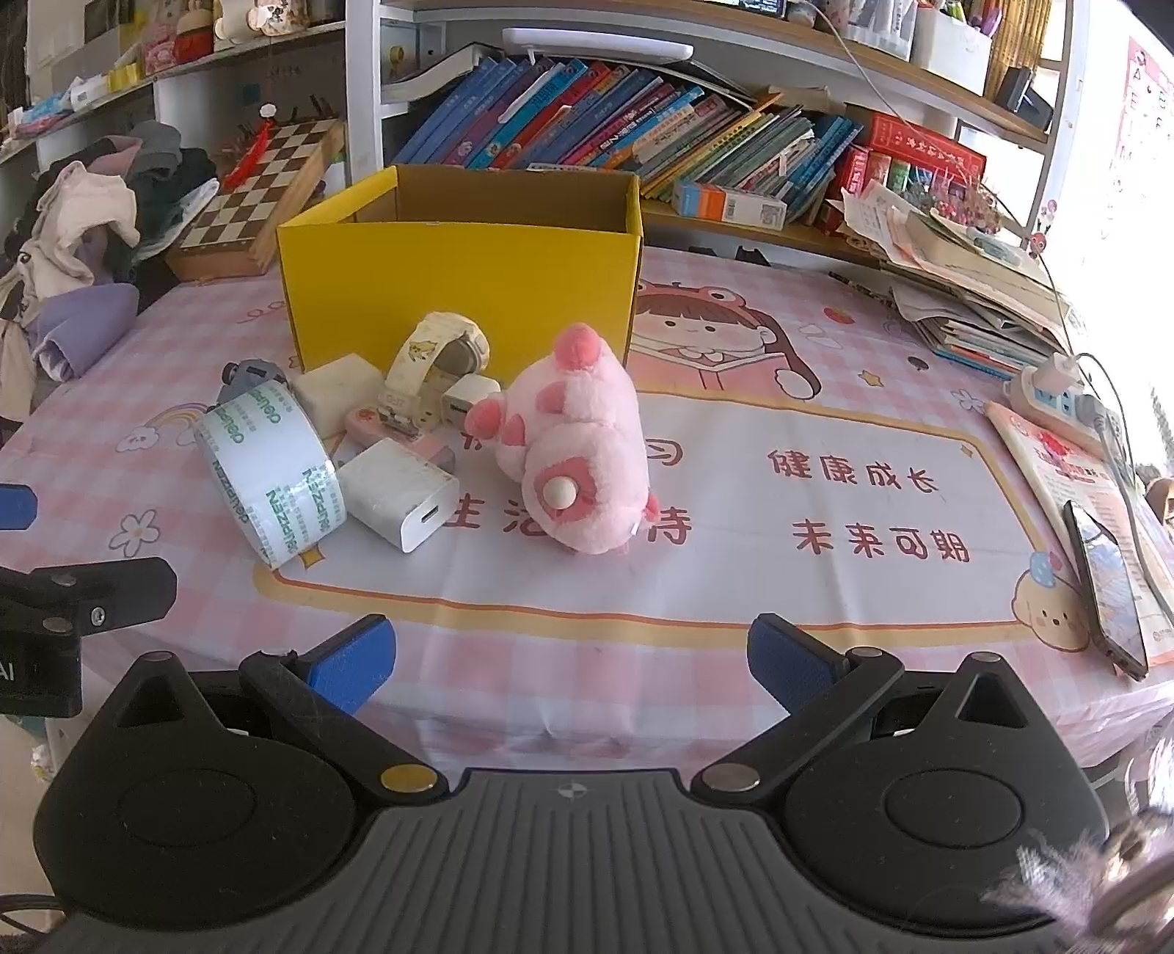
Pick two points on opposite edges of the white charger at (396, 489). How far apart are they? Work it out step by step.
Real span ≈ 4.5 cm
Edge pixels: (369, 528), (420, 456)
Apparent span = √((420 − 369)² + (528 − 456)²) = 88 px
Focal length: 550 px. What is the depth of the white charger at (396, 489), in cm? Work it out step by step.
Distance = focal length × real span ÷ apparent span = 550 × 4.5 ÷ 88 = 28.1 cm
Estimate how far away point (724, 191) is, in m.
0.603
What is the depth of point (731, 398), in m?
0.388
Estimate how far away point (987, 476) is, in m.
0.350
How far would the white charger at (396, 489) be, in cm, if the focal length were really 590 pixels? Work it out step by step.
Distance = focal length × real span ÷ apparent span = 590 × 4.5 ÷ 88 = 30.2 cm
